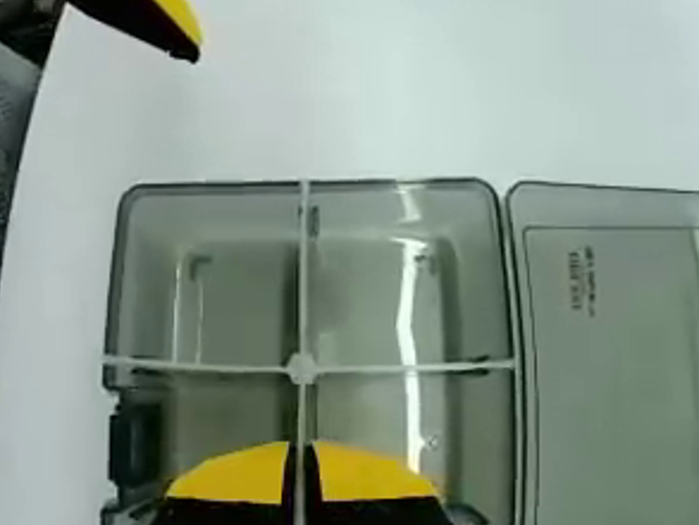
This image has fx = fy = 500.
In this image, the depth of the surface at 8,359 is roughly 6.8 inches.
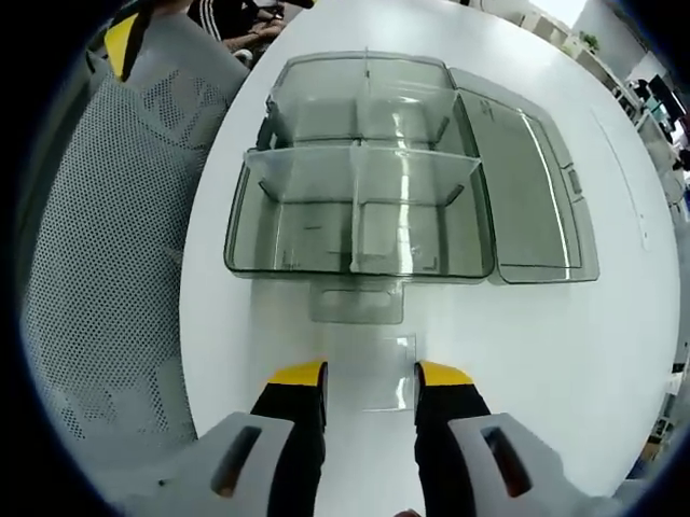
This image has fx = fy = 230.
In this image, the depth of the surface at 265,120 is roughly 4.1 inches.
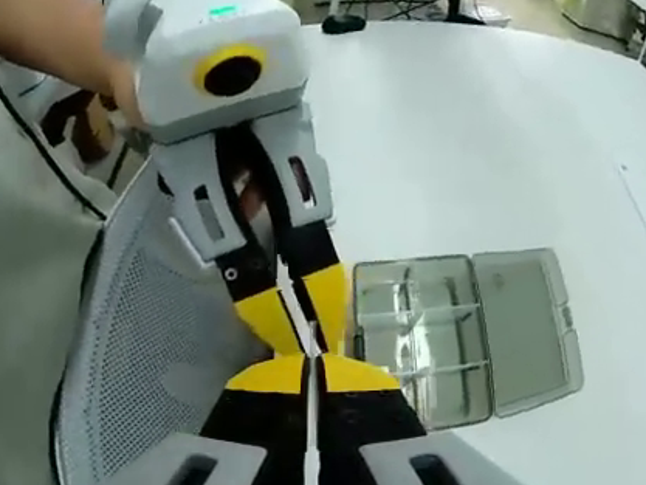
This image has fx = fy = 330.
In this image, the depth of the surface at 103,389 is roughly 7.4 inches.
